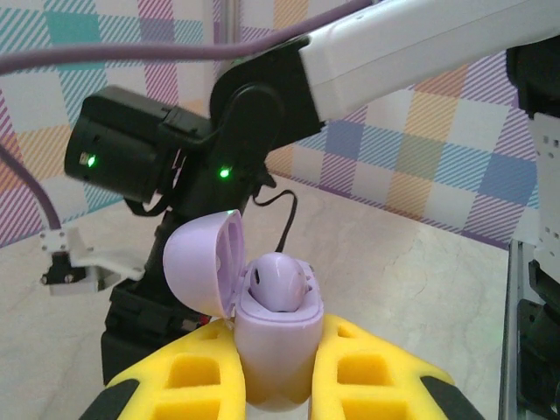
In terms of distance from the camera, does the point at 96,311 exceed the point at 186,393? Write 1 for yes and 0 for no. 1
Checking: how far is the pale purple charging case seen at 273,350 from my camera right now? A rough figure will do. about 7 cm
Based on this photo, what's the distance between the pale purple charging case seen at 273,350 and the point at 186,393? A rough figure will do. about 2 cm
